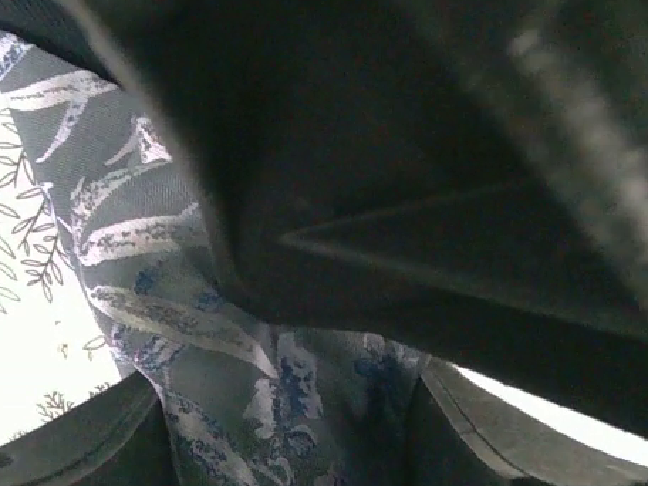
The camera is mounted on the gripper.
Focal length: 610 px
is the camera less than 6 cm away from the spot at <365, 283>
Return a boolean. False
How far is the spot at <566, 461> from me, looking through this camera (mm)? Approximately 68 mm.
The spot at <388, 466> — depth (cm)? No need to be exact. Its depth is about 11 cm.
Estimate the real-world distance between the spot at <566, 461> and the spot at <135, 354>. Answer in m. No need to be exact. approx 0.07 m
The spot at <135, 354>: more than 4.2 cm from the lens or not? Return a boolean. True
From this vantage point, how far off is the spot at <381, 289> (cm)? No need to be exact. About 8 cm.
